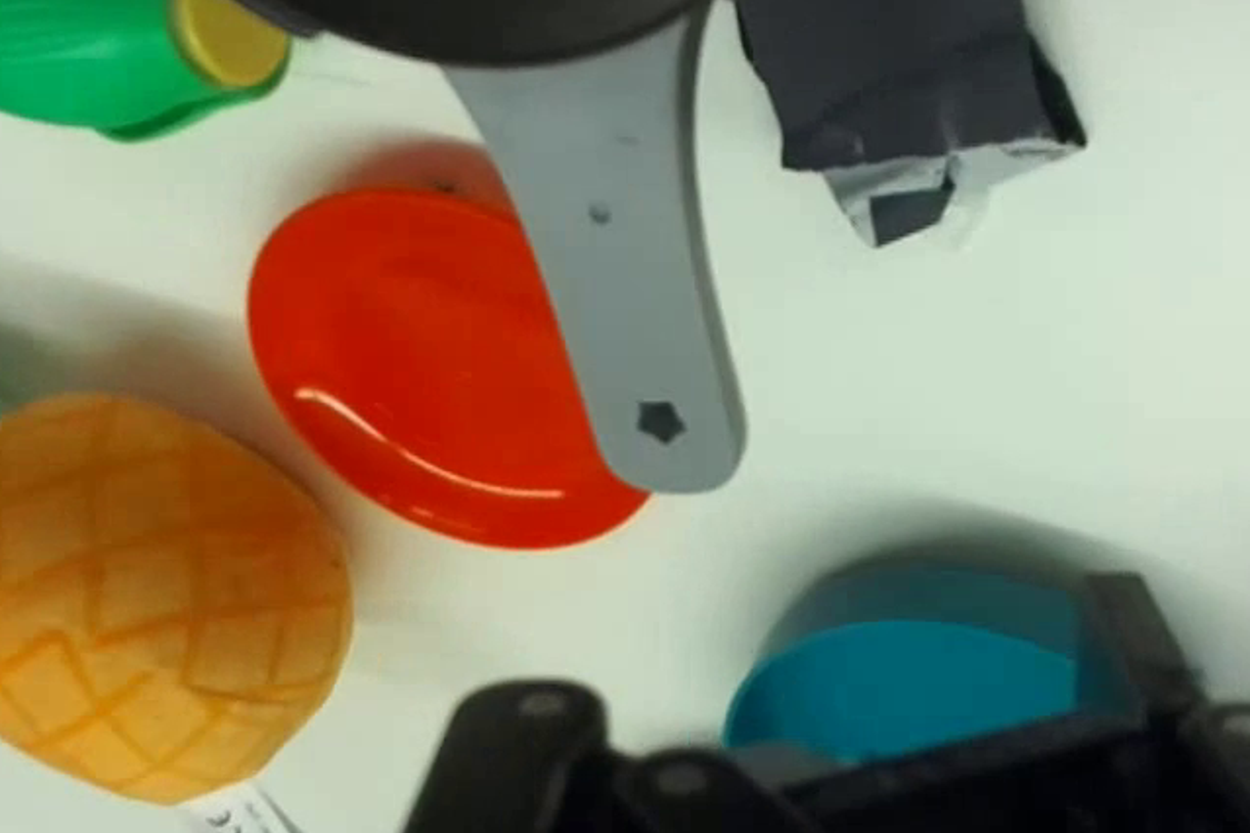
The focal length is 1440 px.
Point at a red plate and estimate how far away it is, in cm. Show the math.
Position in the image: (405, 364)
Edges: (337, 191), (507, 550)
Span in the image = sqrt((507 - 337)^2 + (550 - 191)^2) = 397 px
Physical span ≈ 9.0 cm
Distance from the camera = focal length * physical span / span in the image = 1440 * 9.0 / 397 = 32.6 cm
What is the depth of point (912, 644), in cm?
32.1
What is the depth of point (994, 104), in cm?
23.9
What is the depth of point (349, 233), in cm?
29.7
